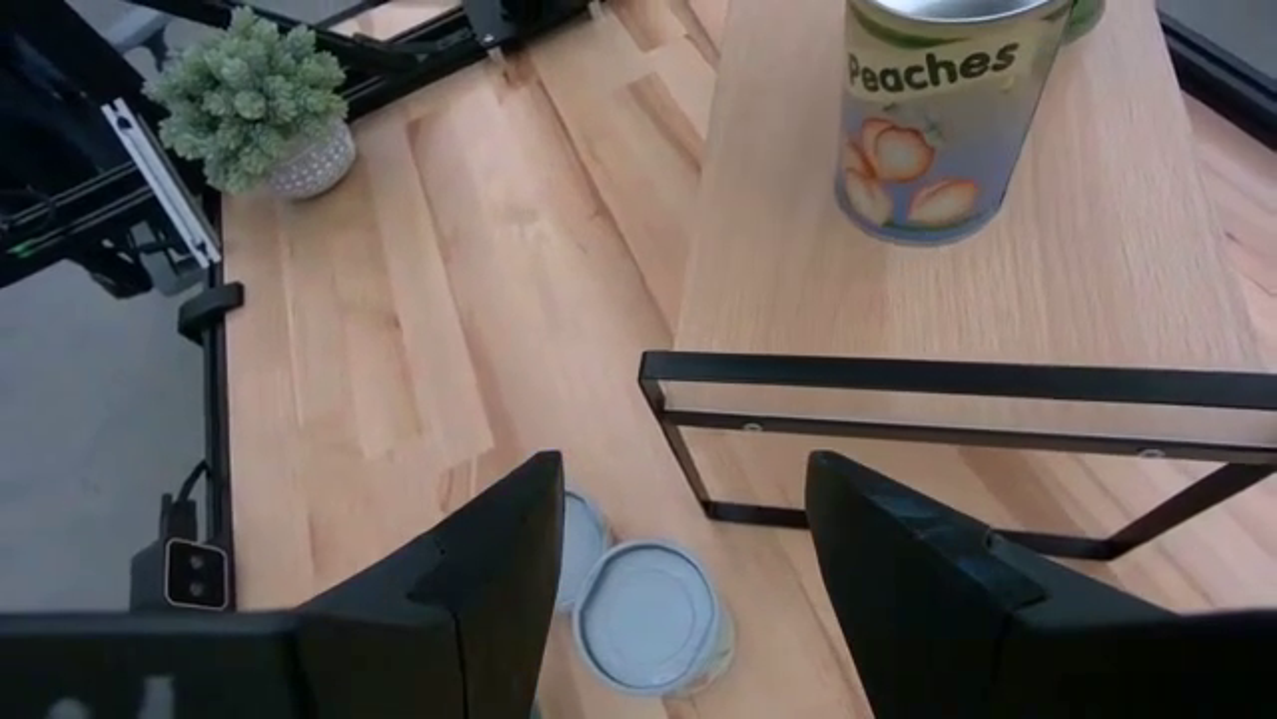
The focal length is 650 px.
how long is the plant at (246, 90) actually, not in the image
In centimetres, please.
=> 14.0
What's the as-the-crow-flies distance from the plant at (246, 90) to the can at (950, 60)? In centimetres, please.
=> 51.3
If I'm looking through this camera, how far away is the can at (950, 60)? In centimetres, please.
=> 19.1
